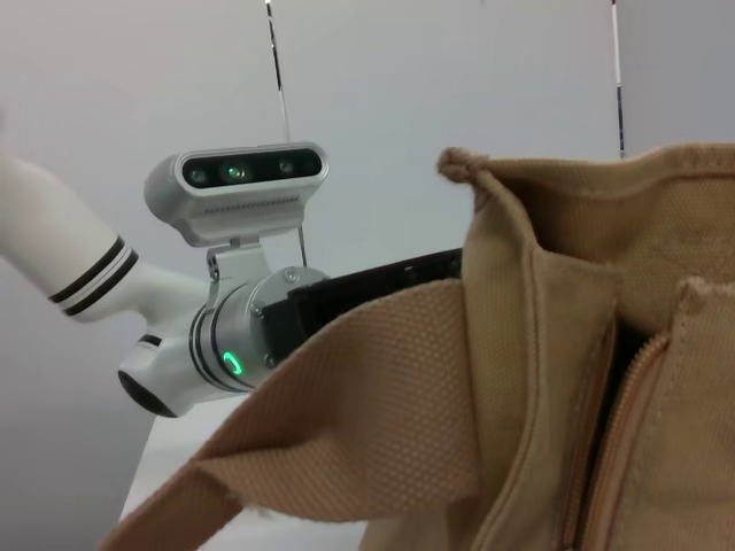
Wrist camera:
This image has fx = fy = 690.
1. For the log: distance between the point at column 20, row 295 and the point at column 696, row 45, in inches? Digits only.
29.9
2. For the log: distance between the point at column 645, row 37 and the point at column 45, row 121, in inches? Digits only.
26.2
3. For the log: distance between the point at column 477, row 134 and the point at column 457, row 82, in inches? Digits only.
2.6
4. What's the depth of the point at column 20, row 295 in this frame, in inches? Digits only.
29.9
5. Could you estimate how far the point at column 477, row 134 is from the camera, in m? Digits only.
0.839
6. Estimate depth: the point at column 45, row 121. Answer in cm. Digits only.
74.5
